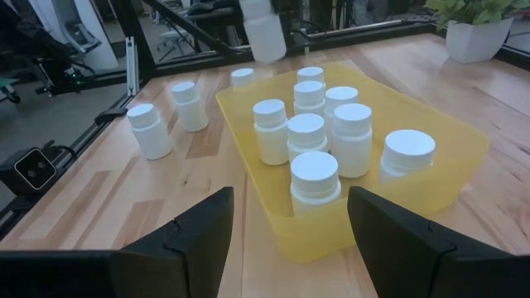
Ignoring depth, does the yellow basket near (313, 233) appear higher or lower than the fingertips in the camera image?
lower

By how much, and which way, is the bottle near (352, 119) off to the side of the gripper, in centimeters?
6.9 cm right

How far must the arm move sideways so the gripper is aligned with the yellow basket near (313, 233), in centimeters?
2.3 cm right

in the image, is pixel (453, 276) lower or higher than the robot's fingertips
lower

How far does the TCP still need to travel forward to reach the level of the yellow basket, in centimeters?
6.3 cm

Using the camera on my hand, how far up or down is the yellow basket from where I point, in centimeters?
6.7 cm down

